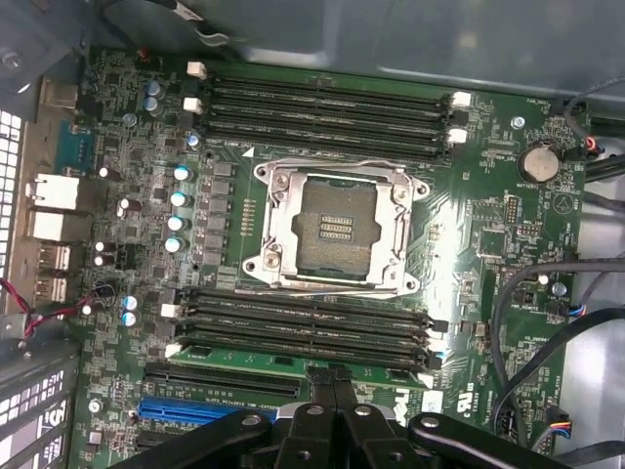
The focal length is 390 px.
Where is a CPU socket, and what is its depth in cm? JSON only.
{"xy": [337, 217], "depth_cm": 22.8}
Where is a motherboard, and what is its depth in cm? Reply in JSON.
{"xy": [296, 220], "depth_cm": 22.7}
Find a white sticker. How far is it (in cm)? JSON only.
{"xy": [433, 398], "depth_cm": 22.9}
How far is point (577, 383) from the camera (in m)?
0.231
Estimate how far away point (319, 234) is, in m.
0.228
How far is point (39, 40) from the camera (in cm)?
16.8
